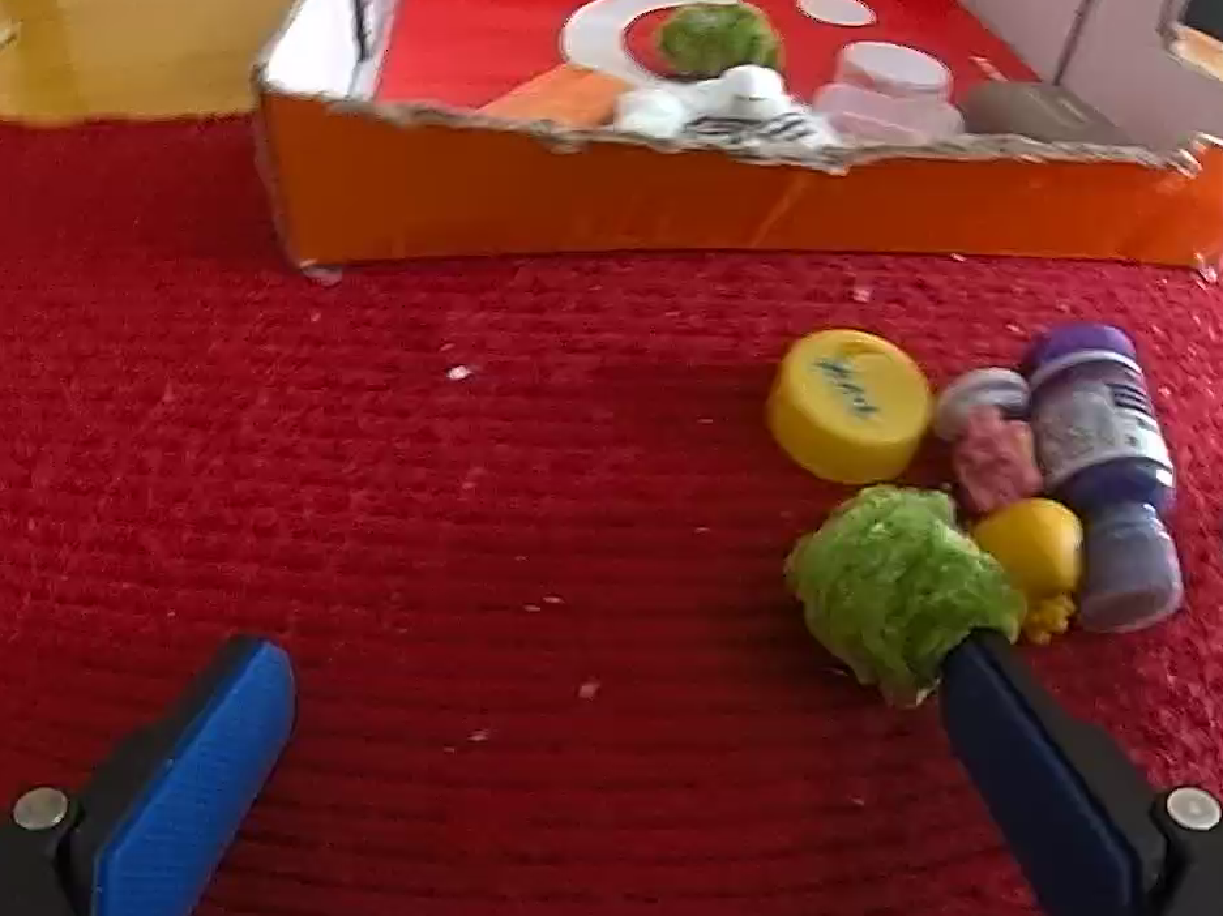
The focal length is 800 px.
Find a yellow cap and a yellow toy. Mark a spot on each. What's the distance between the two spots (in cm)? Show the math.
Yellow cap: pixel (850, 406), depth ≈ 13.8 cm
Yellow toy: pixel (1037, 551), depth ≈ 11.6 cm
Difference in the image plane ≈ 3.6 cm
Depth difference = 13.8 − 11.6 = 2.2 cm
Straight-line distance = √(difference in the image plane² + depth difference²) = √(3.6² + 2.2²) = 4.2 cm
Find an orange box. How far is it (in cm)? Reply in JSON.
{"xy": [744, 218], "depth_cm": 16.4}
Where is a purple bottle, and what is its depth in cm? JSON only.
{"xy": [1104, 466], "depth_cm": 12.1}
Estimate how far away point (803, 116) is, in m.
0.18
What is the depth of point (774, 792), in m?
0.10
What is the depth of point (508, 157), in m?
0.14
